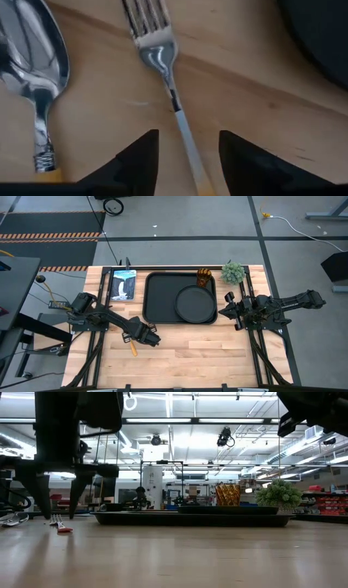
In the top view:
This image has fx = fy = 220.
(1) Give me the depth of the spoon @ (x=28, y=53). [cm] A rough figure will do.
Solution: 11 centimeters.
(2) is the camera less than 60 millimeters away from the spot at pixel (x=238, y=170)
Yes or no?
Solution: No.
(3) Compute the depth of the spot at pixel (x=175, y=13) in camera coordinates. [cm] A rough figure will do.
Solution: 12 centimeters.
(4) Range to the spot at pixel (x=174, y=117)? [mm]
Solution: 124 millimeters.
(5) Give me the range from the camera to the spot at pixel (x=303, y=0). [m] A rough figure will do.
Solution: 0.12 meters.
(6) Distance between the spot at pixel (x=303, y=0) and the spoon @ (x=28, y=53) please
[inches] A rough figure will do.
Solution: 6 inches.
